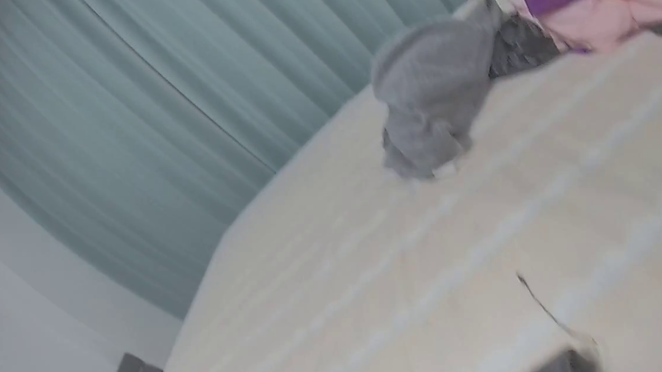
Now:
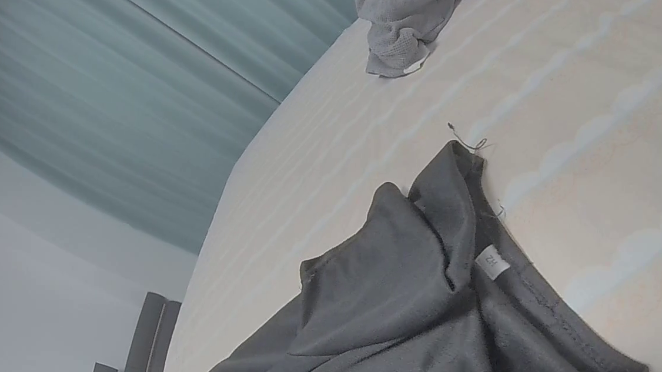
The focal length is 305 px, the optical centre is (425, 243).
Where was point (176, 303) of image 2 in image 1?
[155, 371]
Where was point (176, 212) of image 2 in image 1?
[159, 273]
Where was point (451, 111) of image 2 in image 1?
[519, 255]
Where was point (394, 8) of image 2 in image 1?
[421, 93]
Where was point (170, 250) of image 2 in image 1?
[152, 311]
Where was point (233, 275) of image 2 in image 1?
out of view
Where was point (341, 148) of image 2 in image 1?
[352, 266]
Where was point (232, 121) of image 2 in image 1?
[224, 186]
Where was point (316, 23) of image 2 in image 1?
[315, 91]
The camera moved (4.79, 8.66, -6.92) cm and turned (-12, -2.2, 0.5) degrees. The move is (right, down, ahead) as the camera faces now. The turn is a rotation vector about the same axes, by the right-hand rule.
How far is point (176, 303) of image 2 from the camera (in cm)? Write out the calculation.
In image 1: (155, 371)
Lens distortion: too large to triangulate
Estimated depth ≈ 194.8 cm
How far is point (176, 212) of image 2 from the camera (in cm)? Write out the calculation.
In image 1: (159, 273)
Lens distortion: too large to triangulate
Estimated depth ≈ 188.0 cm
